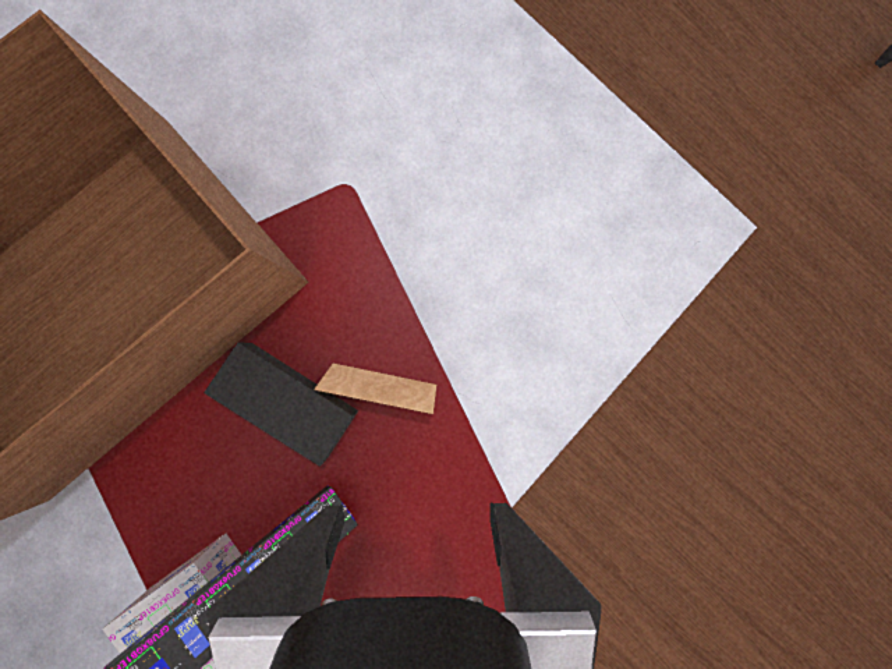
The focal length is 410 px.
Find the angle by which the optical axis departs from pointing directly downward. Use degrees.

3 degrees

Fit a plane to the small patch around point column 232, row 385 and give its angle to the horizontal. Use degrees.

0 degrees

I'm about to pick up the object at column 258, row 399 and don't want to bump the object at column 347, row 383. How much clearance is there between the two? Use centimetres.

0.7 centimeters

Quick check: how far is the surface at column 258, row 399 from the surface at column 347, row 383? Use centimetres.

9.5 centimeters

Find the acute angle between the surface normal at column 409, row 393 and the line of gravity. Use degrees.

67 degrees

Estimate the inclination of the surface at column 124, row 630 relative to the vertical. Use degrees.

90 degrees

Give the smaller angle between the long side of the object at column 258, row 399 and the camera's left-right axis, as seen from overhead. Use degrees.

33 degrees

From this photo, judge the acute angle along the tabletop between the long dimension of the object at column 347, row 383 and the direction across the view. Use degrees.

12 degrees

